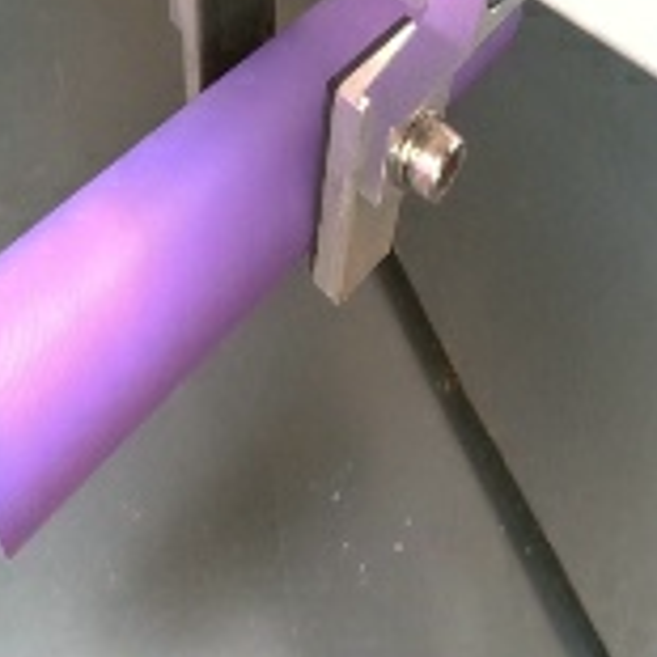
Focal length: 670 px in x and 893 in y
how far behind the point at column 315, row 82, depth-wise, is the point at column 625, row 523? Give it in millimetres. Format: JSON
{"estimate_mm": 67}
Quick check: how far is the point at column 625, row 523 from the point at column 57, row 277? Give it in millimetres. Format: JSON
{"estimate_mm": 176}
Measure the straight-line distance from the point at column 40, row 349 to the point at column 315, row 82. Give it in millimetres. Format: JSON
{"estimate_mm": 73}
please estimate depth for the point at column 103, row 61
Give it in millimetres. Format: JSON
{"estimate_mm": 246}
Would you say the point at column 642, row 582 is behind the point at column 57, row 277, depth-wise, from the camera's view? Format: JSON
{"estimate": true}
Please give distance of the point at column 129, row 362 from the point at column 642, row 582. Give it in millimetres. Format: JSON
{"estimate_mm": 165}
